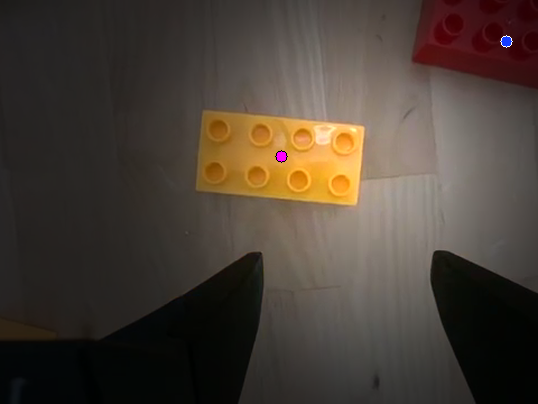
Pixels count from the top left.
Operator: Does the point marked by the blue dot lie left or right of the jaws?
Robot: Going by the photo, right.
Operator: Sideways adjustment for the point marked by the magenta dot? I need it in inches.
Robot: From here, 0.8 in left.
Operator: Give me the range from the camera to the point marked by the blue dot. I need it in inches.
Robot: I'd say 5.6 in.
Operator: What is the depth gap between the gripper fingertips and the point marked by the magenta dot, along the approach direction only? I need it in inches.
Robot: 1.6 in more.
